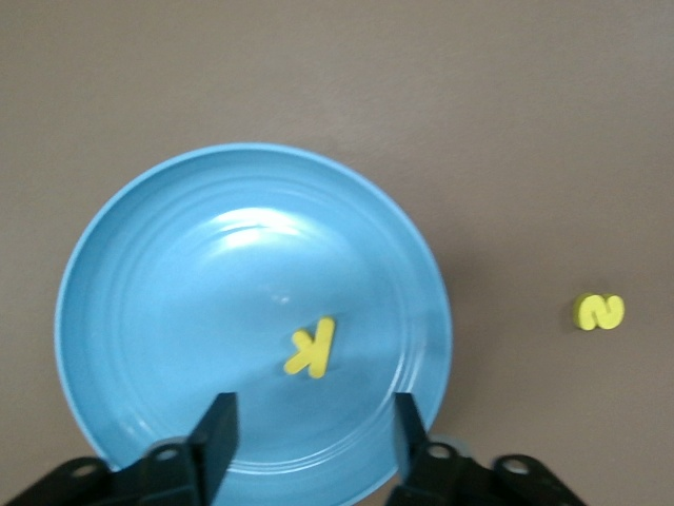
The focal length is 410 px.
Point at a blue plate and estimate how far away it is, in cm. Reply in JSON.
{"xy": [235, 245], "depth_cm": 21.8}
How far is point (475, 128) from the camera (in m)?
0.22
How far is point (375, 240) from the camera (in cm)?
21.2
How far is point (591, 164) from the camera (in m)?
0.22
